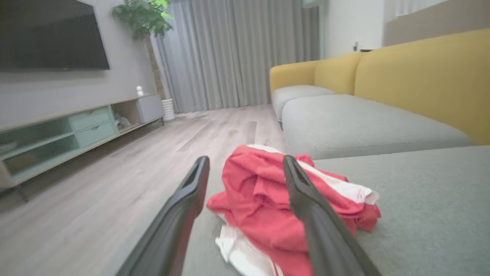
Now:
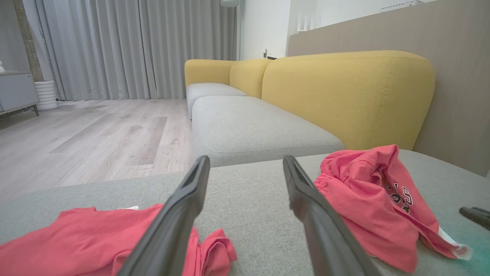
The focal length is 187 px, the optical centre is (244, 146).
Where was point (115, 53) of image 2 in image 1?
[213, 71]
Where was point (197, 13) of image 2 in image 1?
[279, 21]
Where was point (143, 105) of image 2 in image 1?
[235, 113]
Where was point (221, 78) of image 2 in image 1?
[305, 79]
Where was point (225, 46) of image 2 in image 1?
[307, 48]
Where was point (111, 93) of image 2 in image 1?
[210, 105]
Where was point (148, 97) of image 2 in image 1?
[238, 105]
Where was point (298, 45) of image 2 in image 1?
[398, 31]
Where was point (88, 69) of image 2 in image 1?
[193, 87]
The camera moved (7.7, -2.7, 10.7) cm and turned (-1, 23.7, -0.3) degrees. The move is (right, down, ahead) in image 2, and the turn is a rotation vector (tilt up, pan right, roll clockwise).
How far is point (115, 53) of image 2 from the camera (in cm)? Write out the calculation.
In image 1: (213, 71)
Lens distortion: small
Corrected for the turn = (213, 71) rotated by (1, -23.7, 0.3) degrees = (122, 53)
Shift in x = 122 - 115 = 7 px, too small to triangulate
Depth: about 289.9 cm
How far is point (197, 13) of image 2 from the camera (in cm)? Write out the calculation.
In image 1: (279, 21)
Lens distortion: small
Corrected for the turn = (279, 21) rotated by (1, -23.7, 0.3) degrees = (201, 15)
Shift in x = 201 - 197 = 4 px, too small to triangulate
Depth: about 303.1 cm
